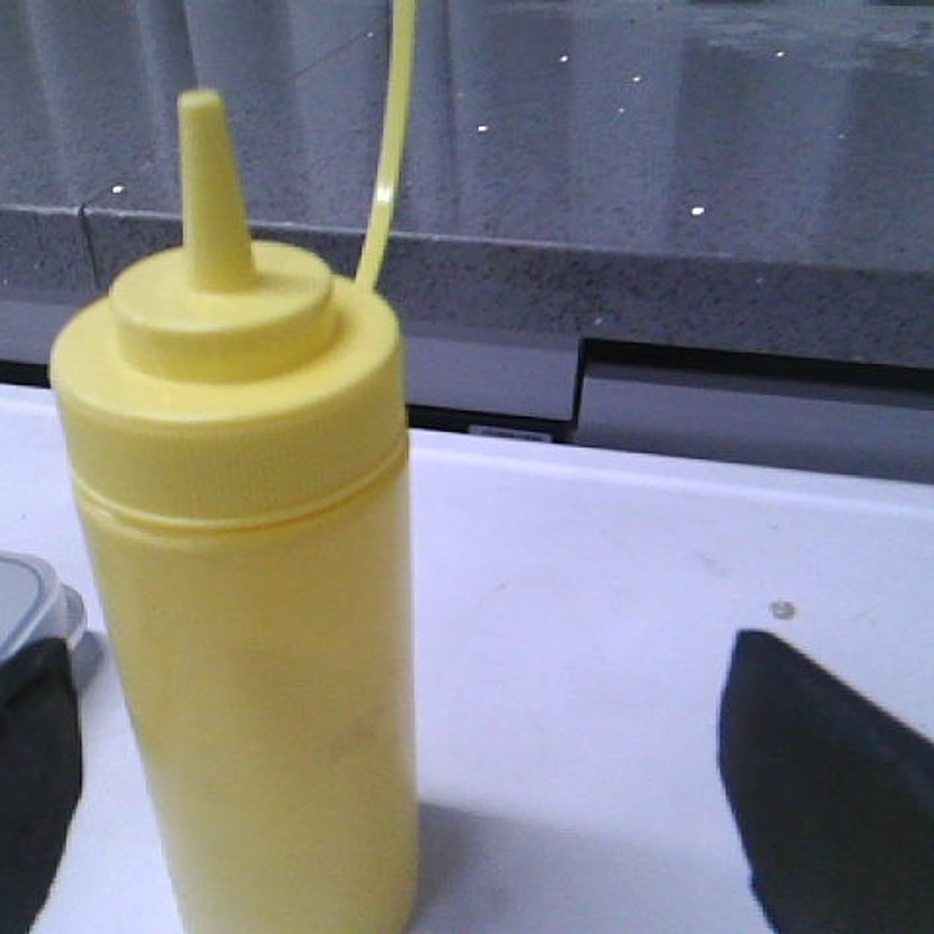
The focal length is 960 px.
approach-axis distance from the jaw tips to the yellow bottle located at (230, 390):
44 millimeters.
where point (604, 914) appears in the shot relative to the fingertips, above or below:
Below.
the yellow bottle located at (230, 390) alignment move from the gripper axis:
30 millimeters to the left, then 26 millimeters up.
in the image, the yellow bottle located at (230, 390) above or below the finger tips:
Above.
